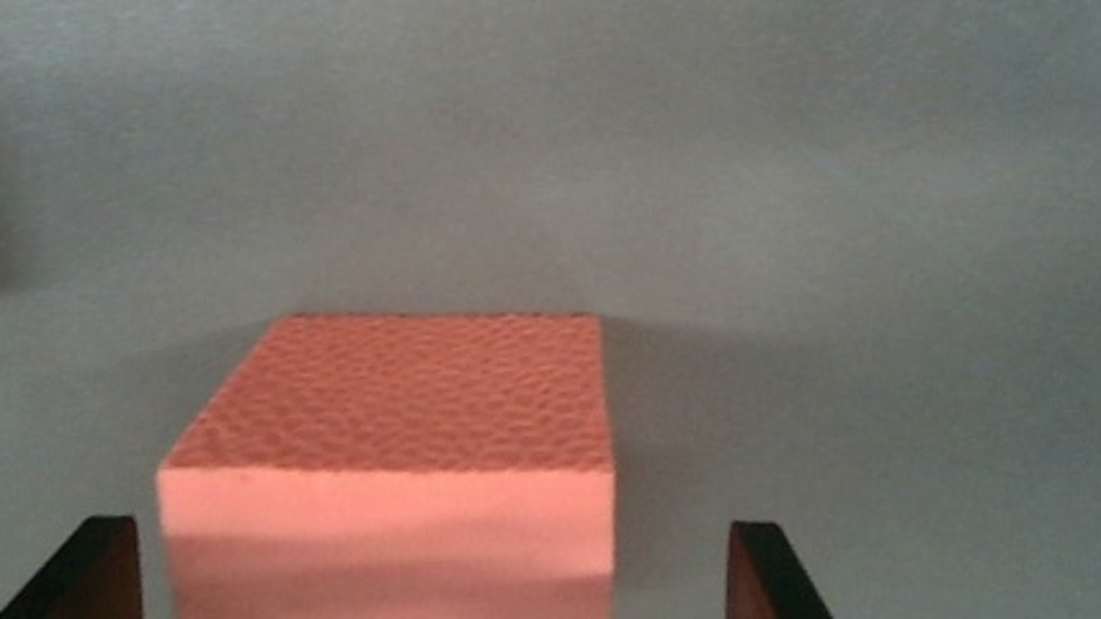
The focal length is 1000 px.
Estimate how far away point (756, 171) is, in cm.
17.7
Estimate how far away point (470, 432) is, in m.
0.14
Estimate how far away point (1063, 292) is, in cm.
17.8
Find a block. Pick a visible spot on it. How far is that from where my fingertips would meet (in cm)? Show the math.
Where the fingertips would meet: at (432, 577), depth ~ 16.4 cm
Block: at (388, 499), depth ~ 12.9 cm
Forward = object depth - fingertip depth = 12.9 - 16.4 = -3.5 cm
Right of the fingertips ~ -0.4 cm
Down from the fingertips ~ -2.4 cm
Straight-line distance = sqrt(forward**2 + right**2 + down**2) = sqrt((-3.5)**2 + (-0.4)**2 + (-2.4)**2) = 4.3 cm
